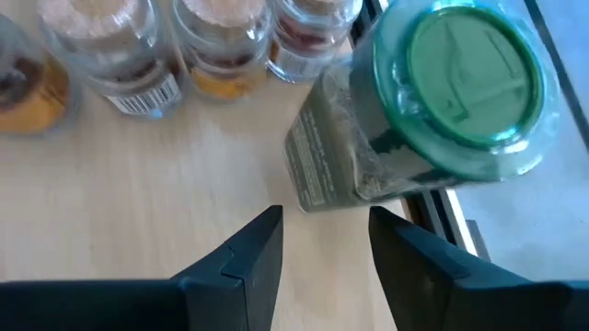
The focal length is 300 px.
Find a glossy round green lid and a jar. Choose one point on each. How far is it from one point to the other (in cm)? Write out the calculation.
Glossy round green lid: at (473, 69), depth ≈ 6.1 cm
Jar: at (428, 116), depth ≈ 5.6 cm
Gap in the image plane ≈ 1.6 cm
Depth gap = 6.1 - 5.6 = 0.5 cm
Total distance = √(gap in the image plane² + depth gap²) = √(1.6² + 0.5²) = 1.7 cm
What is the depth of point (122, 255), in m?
0.137
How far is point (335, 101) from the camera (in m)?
0.081
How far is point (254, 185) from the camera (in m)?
0.156
